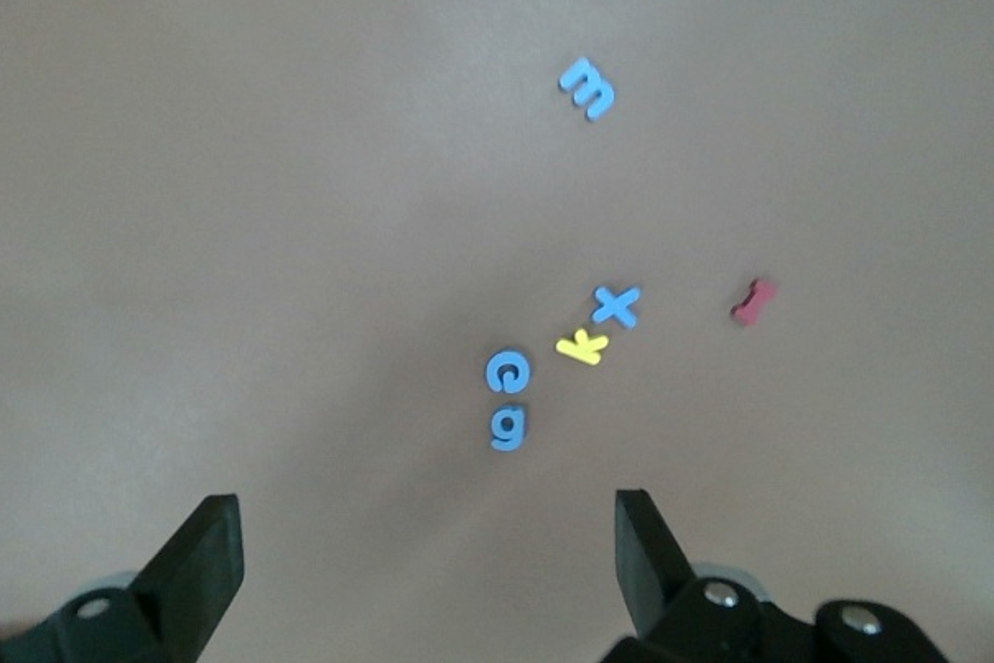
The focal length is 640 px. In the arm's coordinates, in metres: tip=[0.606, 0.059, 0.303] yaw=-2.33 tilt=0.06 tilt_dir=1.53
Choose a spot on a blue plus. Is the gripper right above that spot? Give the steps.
Blue plus: at (616, 308)
Where the gripper would land: (471, 287)
Error right in the picture ≈ 0.104 m
Error up in the picture ≈ -0.015 m
Picture right, in the arm's axes = (cos(yaw), sin(yaw)) = (cos(-2.33), sin(-2.33)) = (-0.688, -0.725)
Picture up, in the arm's axes = (-sin(yaw), cos(yaw)) = (0.725, -0.688)
Move = error right × picture right + error up × picture up = 0.104 × (-0.688, -0.725) + (-0.015) × (0.725, -0.688) = (-0.082, -0.065) m
New position = tip + move = (0.606, 0.059) + (-0.082, -0.065) = (0.524, -0.006) m
Distance to move = √((-0.082)² + (-0.065)²) = 0.105 m
Lined up (within 0.02 m)? 0.105 ≥ 0.02, so no
